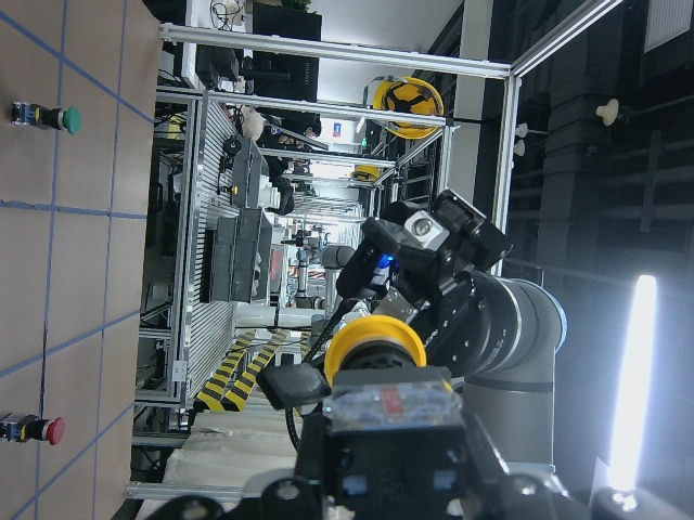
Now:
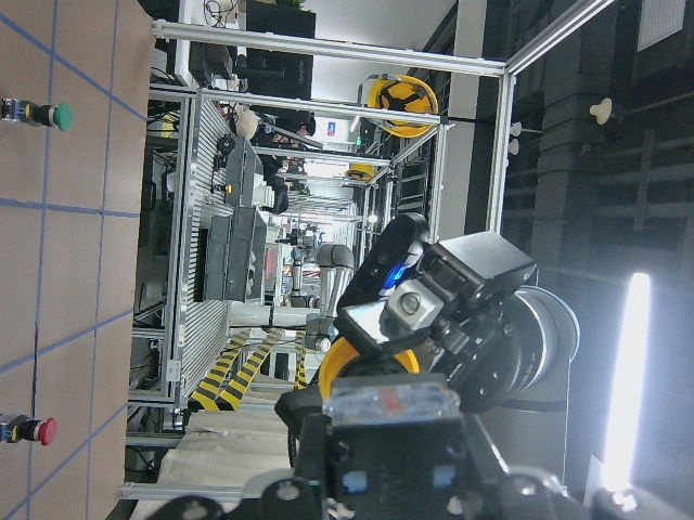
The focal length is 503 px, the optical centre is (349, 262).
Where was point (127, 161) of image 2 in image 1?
[134, 163]
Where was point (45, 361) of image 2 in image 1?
[53, 361]
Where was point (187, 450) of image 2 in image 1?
[192, 450]
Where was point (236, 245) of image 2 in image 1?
[242, 246]
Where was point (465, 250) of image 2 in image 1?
moved
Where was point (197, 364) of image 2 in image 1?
[203, 365]
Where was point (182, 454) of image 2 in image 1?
[188, 454]
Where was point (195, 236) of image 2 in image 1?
[202, 237]
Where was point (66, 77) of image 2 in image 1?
[75, 80]
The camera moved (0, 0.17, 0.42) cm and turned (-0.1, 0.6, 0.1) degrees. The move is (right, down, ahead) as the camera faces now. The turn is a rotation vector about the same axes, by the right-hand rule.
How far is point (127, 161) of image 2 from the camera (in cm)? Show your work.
Same point in image 1: (134, 163)
Lens distortion: small
Without the rotation = (134, 163) rotated by (0.1, -0.6, -0.1) degrees = (127, 162)
Shift in y = 162 - 161 = 1 px, too small to triangulate
Depth ≈ 114.5 cm
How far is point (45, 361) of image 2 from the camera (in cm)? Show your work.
Same point in image 1: (53, 361)
Lens distortion: small
Without the rotation = (53, 361) rotated by (0.1, -0.6, -0.1) degrees = (46, 361)
Shift in x = 46 - 45 = 1 px, too small to triangulate
Depth ≈ 84.8 cm
